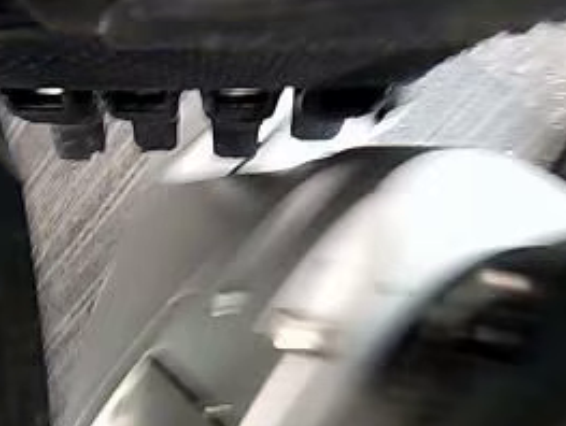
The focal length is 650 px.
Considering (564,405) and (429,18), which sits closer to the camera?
(429,18)

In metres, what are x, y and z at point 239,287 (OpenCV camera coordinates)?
(-0.009, 0.016, 0.137)

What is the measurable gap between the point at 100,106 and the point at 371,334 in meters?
0.060

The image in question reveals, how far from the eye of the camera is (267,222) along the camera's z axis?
0.153 metres

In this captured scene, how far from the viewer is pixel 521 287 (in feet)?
0.378

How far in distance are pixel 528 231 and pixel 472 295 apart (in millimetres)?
30

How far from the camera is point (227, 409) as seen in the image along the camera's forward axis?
10.6 centimetres

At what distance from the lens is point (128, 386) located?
4.85 inches

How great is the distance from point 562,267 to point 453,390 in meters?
0.031

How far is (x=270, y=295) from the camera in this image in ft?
0.420

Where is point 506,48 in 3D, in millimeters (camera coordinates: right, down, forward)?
(185, -137, 606)

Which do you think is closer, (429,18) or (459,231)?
(429,18)

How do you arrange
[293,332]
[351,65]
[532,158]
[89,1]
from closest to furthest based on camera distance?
[89,1]
[351,65]
[293,332]
[532,158]

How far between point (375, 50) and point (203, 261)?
0.330 feet

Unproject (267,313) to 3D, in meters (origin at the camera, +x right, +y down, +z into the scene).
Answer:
(-0.003, 0.019, 0.124)

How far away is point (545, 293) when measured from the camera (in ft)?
0.370

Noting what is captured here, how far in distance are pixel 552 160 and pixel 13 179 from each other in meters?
0.628

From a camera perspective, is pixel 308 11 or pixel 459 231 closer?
pixel 308 11

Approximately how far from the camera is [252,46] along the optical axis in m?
0.072

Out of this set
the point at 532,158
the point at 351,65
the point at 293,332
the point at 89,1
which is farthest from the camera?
the point at 532,158

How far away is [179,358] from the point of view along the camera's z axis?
0.126m

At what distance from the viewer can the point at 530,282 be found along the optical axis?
0.115m

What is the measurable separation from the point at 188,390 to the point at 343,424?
0.029 m
